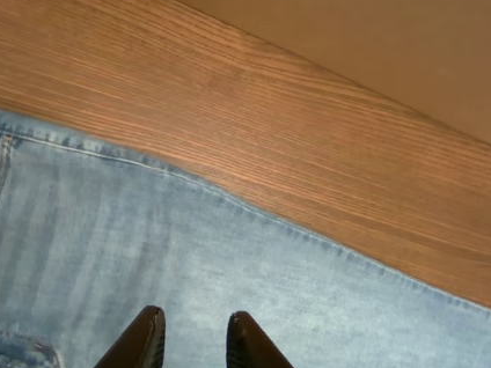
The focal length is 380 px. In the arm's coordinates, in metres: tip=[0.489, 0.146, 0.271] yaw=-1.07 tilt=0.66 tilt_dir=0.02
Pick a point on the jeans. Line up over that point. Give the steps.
Jeans: at (15, 230)
Where the gripper would land: (96, 259)
Offset right in the image ≈ -0.070 m
Offset up in the image ≈ 0.026 m
Image right, in the arm's axes = (cos(yaw), sin(yaw)) = (cos(-1.07), sin(-1.07)) = (0.480, -0.877)
Image up, in the arm's axes = (-sin(yaw), cos(yaw)) = (0.877, 0.480)
Move = offset right · image right + offset up · image up = -0.070 · (0.480, -0.877) + 0.026 · (0.877, 0.480) = (-0.011, 0.074) m
Target = tip + move = (0.489, 0.146) + (-0.011, 0.074) = (0.478, 0.220) m
Distance to move = √((-0.011)² + 0.074²) = 0.075 m
Lined up to begin with (within 0.02 m)? 0.075 ≥ 0.02, so no
